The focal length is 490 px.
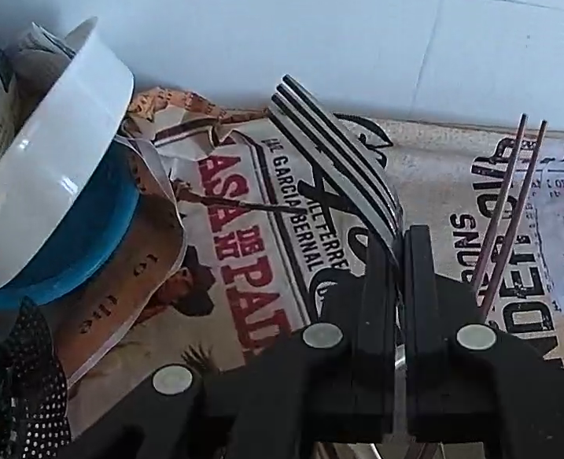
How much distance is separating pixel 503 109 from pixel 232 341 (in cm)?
29.5

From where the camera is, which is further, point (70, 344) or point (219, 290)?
point (219, 290)

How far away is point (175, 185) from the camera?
41.1 centimetres

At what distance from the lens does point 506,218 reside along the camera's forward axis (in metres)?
0.392

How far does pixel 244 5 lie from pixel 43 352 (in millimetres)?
270

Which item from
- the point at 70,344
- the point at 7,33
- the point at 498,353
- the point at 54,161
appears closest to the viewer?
the point at 498,353

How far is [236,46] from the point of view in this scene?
349 mm

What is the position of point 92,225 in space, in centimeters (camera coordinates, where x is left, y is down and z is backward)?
(13.2, 0.3, -31.9)

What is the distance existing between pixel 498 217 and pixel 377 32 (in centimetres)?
18.3

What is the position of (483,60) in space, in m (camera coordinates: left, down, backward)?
(-0.157, -0.131, -0.339)

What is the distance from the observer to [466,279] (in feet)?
1.186

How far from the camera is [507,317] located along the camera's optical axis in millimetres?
342

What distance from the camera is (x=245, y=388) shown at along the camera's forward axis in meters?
0.079

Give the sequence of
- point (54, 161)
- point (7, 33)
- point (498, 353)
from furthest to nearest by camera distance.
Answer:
point (7, 33), point (54, 161), point (498, 353)

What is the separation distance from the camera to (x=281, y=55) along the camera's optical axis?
0.353 metres

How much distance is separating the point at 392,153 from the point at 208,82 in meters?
0.168

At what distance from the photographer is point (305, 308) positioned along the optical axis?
35.1 cm

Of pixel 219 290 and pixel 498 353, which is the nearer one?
pixel 498 353

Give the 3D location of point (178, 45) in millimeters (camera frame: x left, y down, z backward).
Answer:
(84, -136, -350)

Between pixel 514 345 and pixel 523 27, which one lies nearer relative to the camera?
pixel 514 345

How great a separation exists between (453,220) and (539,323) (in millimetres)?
115

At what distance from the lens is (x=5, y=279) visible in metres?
0.246

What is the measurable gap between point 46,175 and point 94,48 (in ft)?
0.262
